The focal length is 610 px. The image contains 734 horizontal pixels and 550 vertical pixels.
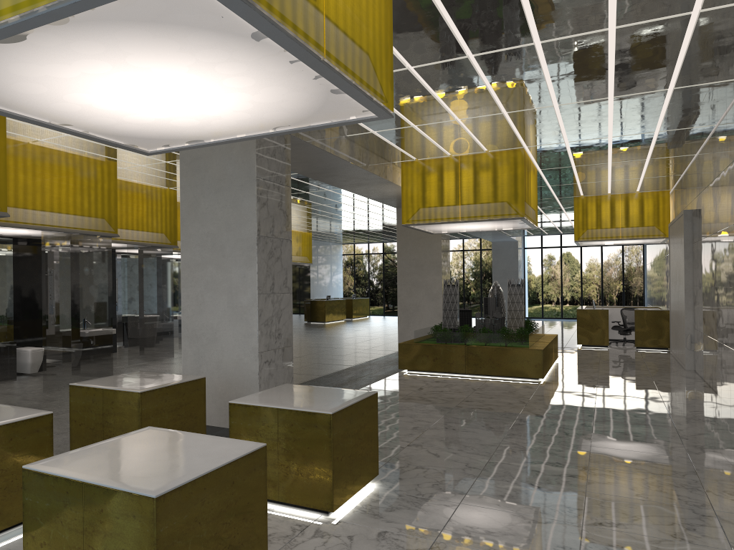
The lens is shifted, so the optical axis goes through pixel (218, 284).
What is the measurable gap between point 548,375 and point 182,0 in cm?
1648

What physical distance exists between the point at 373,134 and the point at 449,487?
8658mm

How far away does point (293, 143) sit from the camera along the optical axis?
40.4ft

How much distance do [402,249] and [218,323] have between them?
13939 mm

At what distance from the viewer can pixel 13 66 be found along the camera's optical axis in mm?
4553

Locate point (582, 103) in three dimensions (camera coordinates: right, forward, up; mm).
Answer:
(6882, 11544, 3415)

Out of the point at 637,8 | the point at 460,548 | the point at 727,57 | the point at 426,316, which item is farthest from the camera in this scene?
the point at 426,316

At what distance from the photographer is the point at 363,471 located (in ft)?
23.8

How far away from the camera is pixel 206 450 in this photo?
503 cm

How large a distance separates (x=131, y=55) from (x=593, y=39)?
740cm

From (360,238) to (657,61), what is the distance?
115ft

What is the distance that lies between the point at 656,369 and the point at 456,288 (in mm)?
5852

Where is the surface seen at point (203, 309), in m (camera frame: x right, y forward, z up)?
(-0.28, 11.04, -0.45)

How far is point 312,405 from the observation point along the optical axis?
6.85 m

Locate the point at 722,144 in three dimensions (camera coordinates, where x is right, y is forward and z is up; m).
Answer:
(10.43, 12.64, 2.89)

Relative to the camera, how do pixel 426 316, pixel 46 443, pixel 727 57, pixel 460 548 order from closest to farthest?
pixel 460 548 < pixel 46 443 < pixel 727 57 < pixel 426 316

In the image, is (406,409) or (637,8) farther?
(406,409)

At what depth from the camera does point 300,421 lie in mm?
6660

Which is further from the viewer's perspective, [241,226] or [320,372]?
[320,372]

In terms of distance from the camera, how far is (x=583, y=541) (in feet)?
19.4

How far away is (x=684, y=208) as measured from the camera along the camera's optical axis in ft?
62.7

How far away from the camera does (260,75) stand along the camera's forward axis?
4784 millimetres

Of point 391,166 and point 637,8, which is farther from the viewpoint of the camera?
point 391,166
